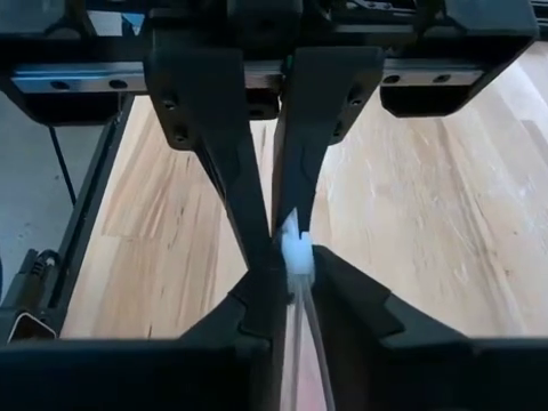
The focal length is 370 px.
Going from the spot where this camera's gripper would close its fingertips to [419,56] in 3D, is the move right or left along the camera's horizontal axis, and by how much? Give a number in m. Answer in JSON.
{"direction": "right", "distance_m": 0.045}

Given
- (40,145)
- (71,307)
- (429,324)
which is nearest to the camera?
(429,324)

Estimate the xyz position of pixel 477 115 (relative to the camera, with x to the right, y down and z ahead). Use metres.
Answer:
(0.217, -0.096, 0.403)

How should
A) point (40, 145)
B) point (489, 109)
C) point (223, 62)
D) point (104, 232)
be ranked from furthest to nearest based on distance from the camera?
point (40, 145), point (489, 109), point (104, 232), point (223, 62)

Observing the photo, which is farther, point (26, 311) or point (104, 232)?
point (104, 232)

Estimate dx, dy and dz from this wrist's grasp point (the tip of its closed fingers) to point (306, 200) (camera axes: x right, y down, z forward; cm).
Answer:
(0.3, -2.0, 0.9)

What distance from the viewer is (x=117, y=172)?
1.029 ft

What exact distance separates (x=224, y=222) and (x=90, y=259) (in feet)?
0.333

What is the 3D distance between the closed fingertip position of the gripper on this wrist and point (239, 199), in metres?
0.028

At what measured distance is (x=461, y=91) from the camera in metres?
0.159

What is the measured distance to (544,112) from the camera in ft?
1.362

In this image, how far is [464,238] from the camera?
0.308m

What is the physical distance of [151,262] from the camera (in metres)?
0.269

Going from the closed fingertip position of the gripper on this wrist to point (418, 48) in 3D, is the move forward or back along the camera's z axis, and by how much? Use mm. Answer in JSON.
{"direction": "forward", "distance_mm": 23}

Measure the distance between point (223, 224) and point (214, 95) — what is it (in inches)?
7.41

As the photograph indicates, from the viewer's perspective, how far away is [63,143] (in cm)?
126.7

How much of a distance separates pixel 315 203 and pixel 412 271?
3.61 inches

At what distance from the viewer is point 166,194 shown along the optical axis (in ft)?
1.002

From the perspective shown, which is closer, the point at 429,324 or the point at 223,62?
the point at 429,324

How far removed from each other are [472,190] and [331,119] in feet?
0.888

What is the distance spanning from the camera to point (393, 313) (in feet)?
0.222

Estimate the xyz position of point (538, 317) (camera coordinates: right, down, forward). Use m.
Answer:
(0.190, 0.081, 0.273)

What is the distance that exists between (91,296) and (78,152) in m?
1.165

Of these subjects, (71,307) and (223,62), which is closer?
(223,62)

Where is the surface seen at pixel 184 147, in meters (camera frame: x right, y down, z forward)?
(-0.036, -0.023, 0.149)

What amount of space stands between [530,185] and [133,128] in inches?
14.70

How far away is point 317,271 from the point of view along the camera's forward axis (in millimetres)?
92
